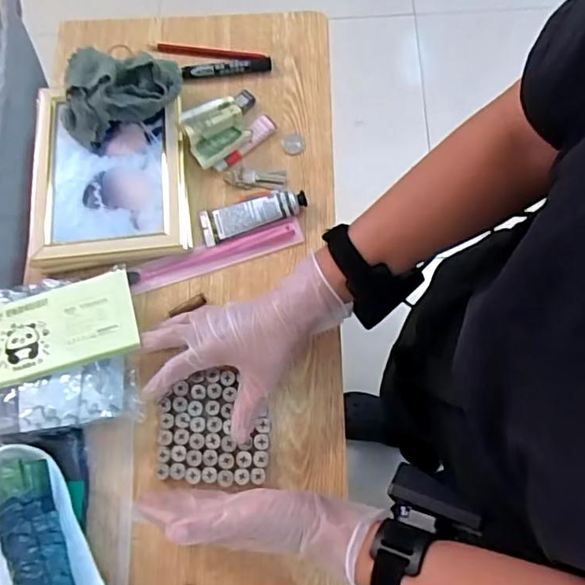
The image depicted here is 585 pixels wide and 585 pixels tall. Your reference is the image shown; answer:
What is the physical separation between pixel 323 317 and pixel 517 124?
0.205m

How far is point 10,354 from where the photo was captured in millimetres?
499

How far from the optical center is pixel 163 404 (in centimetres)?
51.2

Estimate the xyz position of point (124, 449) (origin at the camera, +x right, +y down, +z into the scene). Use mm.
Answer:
(-157, 147, 511)

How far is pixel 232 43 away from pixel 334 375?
0.399 metres

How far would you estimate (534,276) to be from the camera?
30.8 centimetres

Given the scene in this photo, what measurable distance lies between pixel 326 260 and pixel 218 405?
171 millimetres

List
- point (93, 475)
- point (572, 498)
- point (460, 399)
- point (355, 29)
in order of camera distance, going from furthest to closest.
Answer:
point (355, 29), point (93, 475), point (460, 399), point (572, 498)

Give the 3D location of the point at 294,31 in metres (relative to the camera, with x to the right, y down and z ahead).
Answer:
(0.002, -0.306, 0.639)

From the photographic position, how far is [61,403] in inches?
19.06

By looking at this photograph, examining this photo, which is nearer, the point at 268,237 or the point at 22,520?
the point at 22,520

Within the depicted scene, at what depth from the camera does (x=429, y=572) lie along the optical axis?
36.1cm

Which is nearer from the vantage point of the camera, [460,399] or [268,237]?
[460,399]

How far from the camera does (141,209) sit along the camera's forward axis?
0.561 m

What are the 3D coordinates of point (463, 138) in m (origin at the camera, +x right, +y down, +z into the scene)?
(0.124, -0.112, 0.399)

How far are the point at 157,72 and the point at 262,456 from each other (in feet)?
1.261

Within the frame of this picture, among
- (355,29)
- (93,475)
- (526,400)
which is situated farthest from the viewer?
(355,29)

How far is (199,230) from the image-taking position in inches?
22.58

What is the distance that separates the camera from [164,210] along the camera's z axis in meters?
0.560

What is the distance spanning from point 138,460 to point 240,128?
0.354m

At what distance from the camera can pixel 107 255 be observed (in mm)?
543

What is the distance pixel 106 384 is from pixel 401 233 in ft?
0.951

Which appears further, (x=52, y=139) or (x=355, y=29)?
(x=355, y=29)
